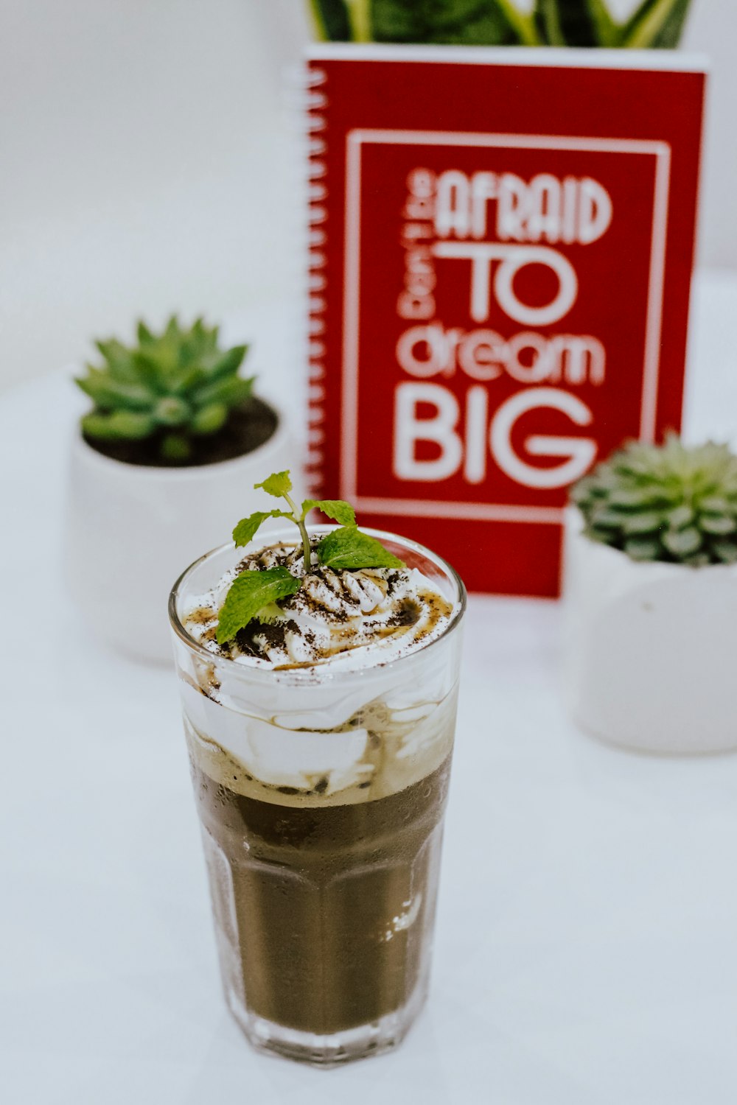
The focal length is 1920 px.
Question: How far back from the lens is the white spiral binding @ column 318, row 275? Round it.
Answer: 75 centimeters

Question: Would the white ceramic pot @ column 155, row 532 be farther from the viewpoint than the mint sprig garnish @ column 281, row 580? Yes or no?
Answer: yes

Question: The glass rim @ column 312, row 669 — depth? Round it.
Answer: 52 centimeters

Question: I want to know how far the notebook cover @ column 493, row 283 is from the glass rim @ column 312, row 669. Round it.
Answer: 26 centimeters

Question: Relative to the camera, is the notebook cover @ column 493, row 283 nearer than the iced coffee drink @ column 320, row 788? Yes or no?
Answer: no

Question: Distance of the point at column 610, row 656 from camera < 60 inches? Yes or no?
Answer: yes

